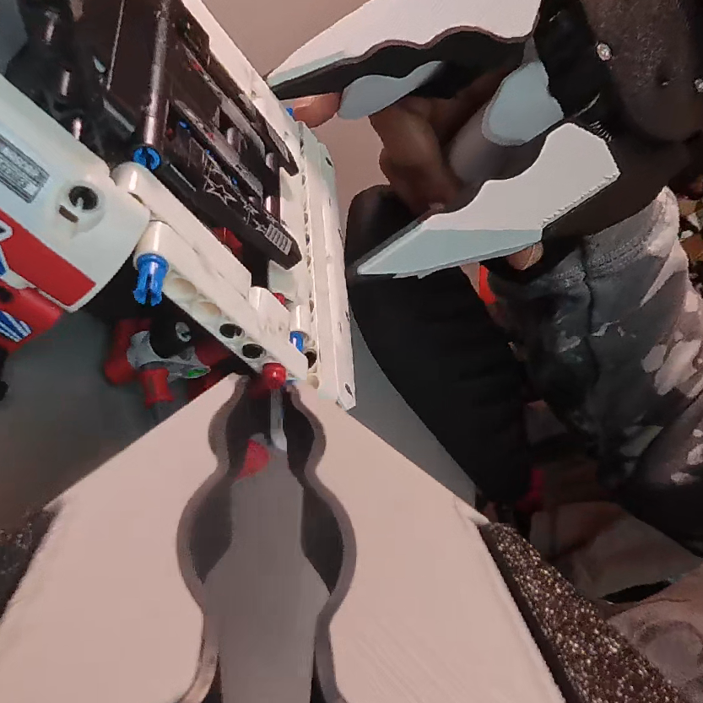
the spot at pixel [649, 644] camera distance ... 0.284 meters
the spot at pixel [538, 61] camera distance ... 0.263 meters
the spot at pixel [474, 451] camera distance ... 0.355 meters
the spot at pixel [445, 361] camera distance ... 0.340 meters
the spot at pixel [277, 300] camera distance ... 0.163 meters
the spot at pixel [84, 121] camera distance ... 0.123 meters
